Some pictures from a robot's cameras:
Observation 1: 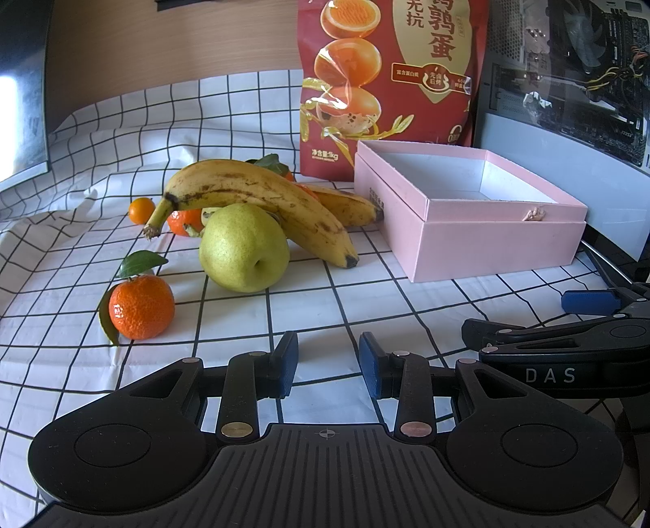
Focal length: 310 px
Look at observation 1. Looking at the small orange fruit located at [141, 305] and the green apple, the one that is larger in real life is the green apple.
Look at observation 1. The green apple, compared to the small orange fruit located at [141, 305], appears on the right side in the image.
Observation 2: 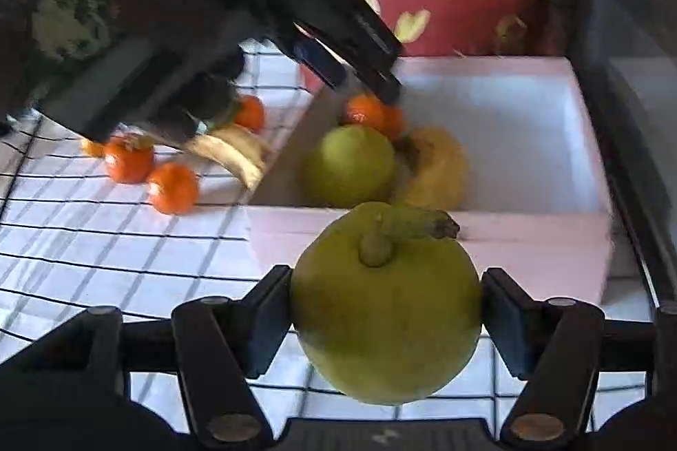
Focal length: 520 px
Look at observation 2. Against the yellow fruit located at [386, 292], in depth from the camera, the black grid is farther.
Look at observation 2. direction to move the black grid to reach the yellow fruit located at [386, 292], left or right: right
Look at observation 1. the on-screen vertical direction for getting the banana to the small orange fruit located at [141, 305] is down
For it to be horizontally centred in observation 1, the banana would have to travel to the right.
